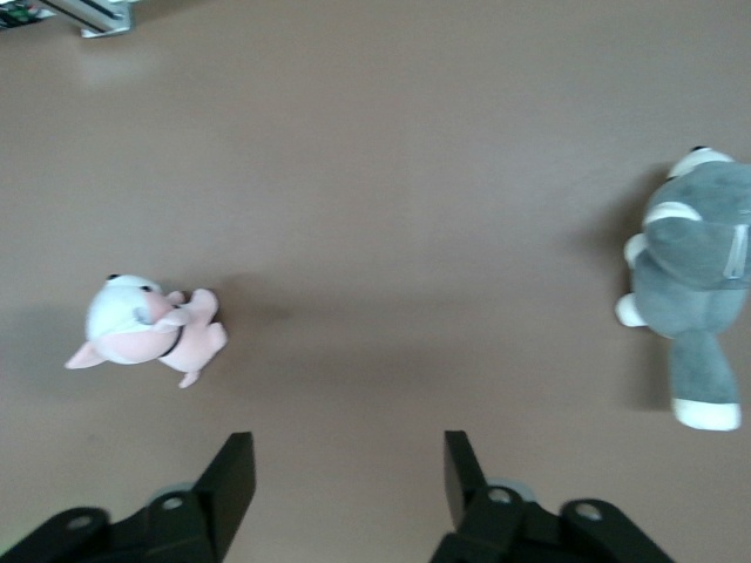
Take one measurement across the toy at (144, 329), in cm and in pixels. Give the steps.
Actual size ≈ 18.7 cm
Endpoints: (87, 319), (225, 343)
Size in the image = √((225 - 87)² + (343 - 319)²) = 140 px
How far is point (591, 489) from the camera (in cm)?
57.7
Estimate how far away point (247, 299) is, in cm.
67.3
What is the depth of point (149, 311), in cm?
55.0
